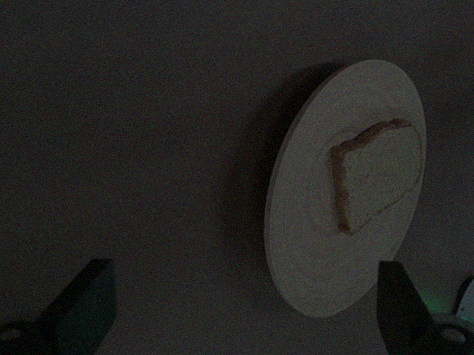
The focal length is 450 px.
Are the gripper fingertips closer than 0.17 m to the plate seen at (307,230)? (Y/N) N
